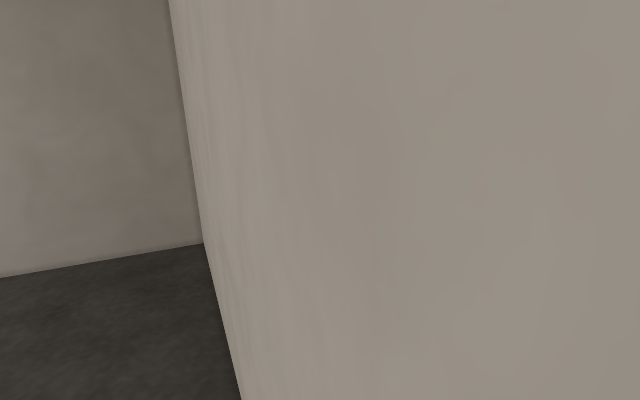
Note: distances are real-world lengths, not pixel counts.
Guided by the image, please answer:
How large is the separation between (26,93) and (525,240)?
121.03 inches

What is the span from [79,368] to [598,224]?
212.0 centimetres

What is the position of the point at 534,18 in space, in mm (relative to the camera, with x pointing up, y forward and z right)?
(46, 112, 55)

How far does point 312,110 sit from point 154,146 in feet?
9.145

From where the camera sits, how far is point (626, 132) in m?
0.094

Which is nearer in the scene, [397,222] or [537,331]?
[537,331]

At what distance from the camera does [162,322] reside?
2.113m

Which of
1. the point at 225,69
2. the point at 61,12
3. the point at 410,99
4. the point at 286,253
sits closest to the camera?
the point at 410,99

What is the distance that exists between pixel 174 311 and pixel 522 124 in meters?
2.306

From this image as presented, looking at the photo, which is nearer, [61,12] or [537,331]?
[537,331]

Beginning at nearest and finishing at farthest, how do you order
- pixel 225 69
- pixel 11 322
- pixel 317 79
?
pixel 317 79 < pixel 225 69 < pixel 11 322

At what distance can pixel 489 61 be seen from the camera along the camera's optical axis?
0.130m

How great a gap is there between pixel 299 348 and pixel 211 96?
26.38 inches

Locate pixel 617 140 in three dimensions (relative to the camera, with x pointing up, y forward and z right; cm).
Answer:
(1.3, 9.6, 6.5)

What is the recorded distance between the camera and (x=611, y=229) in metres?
0.100

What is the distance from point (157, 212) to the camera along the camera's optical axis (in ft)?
9.716

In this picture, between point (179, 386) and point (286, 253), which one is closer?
point (286, 253)

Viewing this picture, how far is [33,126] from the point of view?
2.608 metres

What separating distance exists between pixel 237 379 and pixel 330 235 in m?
1.509

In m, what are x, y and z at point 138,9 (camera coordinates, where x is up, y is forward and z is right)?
(1.147, 2.637, -1.093)

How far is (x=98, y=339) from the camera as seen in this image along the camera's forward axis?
6.581 ft

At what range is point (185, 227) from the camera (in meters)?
3.047

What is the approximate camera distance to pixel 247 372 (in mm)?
1143
